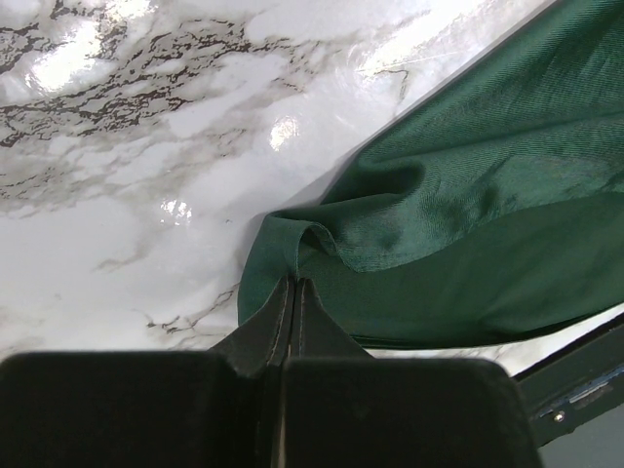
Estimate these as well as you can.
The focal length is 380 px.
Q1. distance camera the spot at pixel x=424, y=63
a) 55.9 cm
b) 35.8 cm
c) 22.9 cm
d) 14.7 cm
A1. d

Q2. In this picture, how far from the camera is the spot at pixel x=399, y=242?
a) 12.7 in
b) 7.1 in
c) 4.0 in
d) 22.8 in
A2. b

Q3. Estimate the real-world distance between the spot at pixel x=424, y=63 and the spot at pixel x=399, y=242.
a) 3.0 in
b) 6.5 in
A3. a

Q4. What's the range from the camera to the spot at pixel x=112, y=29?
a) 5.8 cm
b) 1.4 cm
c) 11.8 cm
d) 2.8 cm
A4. c

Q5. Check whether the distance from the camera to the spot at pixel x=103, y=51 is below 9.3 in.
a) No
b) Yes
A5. b

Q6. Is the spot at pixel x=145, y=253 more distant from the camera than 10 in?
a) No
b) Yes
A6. a

